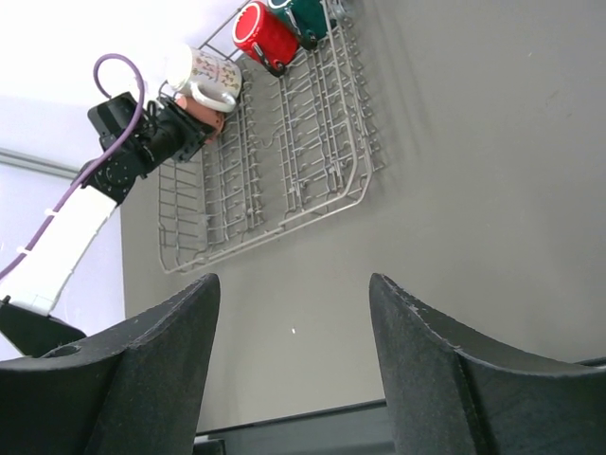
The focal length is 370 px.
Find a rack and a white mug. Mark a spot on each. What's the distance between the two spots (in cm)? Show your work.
Rack: pixel (294, 160), depth ≈ 62.7 cm
White mug: pixel (206, 78), depth ≈ 69.0 cm
Gap across the image ≈ 23.4 cm
Depth gap = 69.0 - 62.7 = 6.3 cm
Total distance = √(gap across the image² + depth gap²) = √(23.4² + 6.3²) = 24.2 cm
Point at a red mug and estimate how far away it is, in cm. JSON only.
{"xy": [259, 33], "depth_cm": 61.3}
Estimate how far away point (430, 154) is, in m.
0.48
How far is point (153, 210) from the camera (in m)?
0.93
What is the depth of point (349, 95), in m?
0.58
